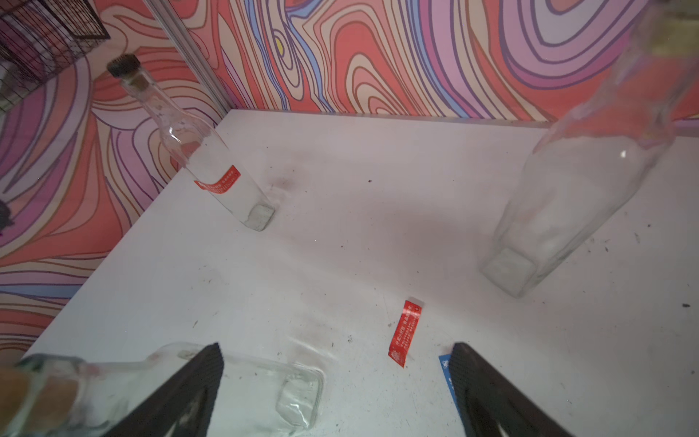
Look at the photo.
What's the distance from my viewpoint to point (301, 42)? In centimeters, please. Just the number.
50.9

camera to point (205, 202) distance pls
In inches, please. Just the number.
21.2

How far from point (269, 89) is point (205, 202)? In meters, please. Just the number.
0.322

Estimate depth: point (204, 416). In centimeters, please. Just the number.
8.4

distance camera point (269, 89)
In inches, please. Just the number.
25.4

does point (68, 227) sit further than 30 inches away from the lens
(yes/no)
no

